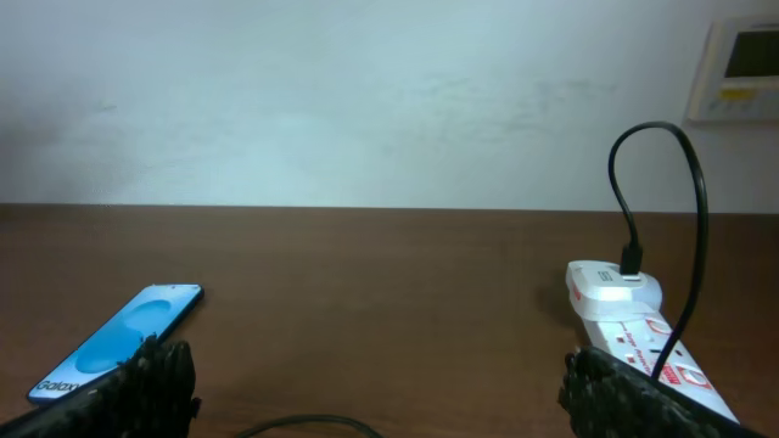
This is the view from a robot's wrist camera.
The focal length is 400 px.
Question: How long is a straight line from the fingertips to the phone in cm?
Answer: About 40.9 cm.

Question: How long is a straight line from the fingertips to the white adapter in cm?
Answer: About 31.3 cm.

